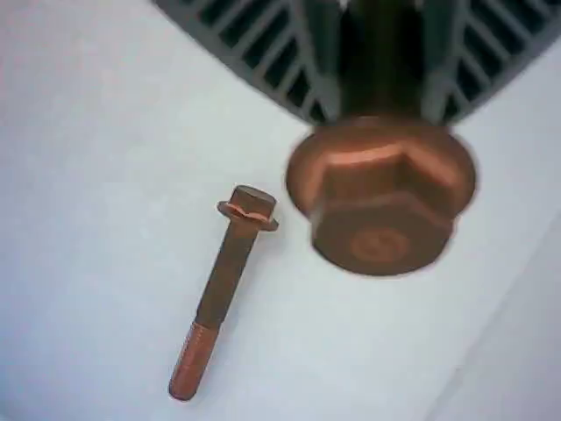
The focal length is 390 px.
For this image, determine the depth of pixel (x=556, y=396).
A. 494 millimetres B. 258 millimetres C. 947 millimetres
B
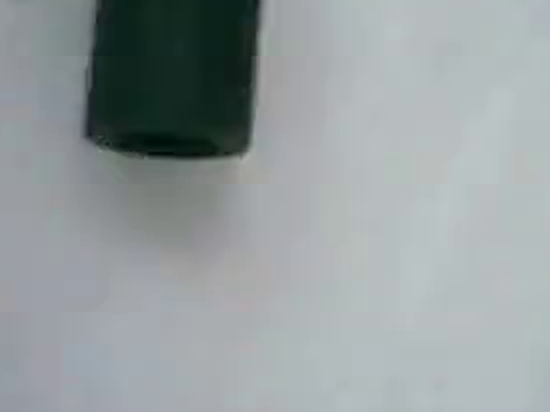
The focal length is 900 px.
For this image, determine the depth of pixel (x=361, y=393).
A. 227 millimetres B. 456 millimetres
A
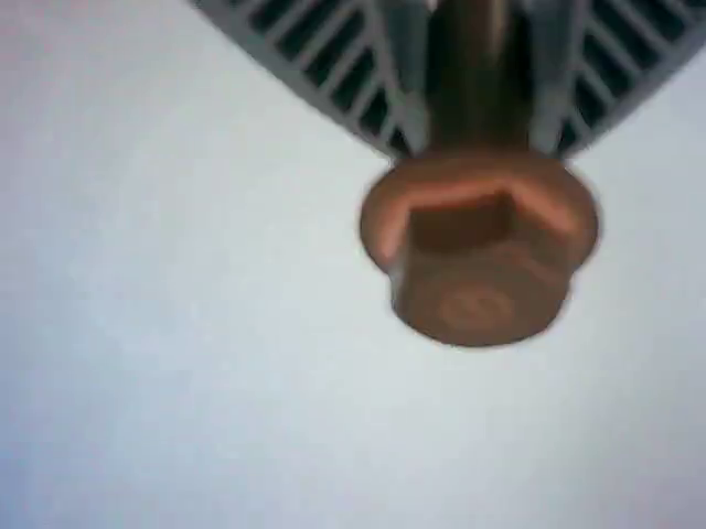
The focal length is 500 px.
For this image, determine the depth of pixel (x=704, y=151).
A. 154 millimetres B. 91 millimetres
A
